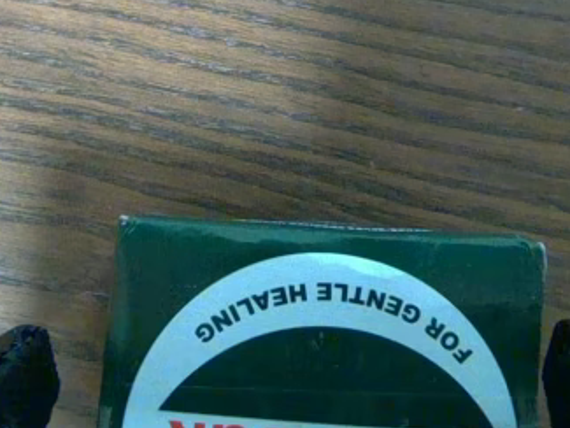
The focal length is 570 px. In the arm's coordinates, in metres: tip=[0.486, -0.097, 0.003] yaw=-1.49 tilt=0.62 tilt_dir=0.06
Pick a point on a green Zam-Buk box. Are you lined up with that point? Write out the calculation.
Green Zam-Buk box: at (323, 344)
Going straight down, the gripper lands at: (280, 353)
Error right in the image: about 0.006 m
Error up in the image: about 0.004 m
Image right, in the arm's axes = (cos(yaw), sin(yaw)) = (cos(-1.49), sin(-1.49)) = (0.081, -0.997)
Image up, in the arm's axes = (-sin(yaw), cos(yaw)) = (0.997, 0.081)
Move = error right * image right + error up * image up = 0.006 * (0.081, -0.997) + 0.004 * (0.997, 0.081) = (0.004, -0.006) m
New position = tip + move = (0.486, -0.097) + (0.004, -0.006) = (0.490, -0.103) m
Length of the move = sqrt(0.004^2 + (-0.006)^2) = 0.007 m
Lined up (within 0.02 m)? 0.007 < 0.02, so yes
